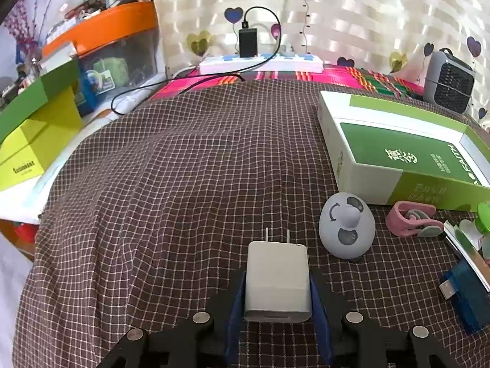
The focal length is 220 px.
If a printer prints this photo starting from its bottom edge, which of the white charger plug or the power strip gets printed first?
the white charger plug

If this photo were flipped top-to-bottom, on which side would the grey-blue egg-shaped gadget appear, left or right?
right

In 'the power strip is ___ the camera than the white charger plug', which phrase, farther from or closer to, would make the sentence wrong?
closer to

Which of the white charger plug or the power strip has the larger y coordinate if y increases downward in the image?
the white charger plug

